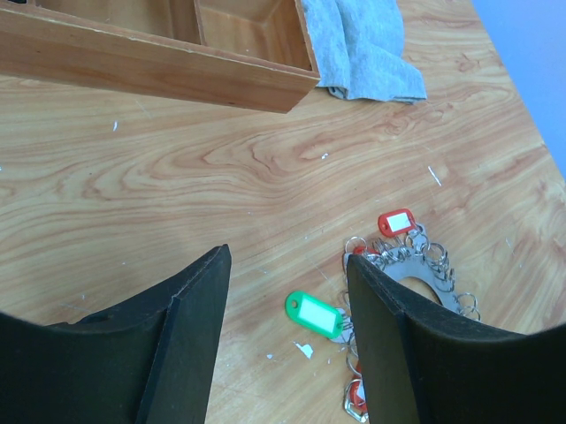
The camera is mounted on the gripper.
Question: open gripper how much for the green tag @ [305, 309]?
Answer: 21mm

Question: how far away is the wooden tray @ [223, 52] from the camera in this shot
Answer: 212mm

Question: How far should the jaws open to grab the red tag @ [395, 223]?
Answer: 21mm

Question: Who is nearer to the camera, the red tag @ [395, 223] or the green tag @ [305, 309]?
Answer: The green tag

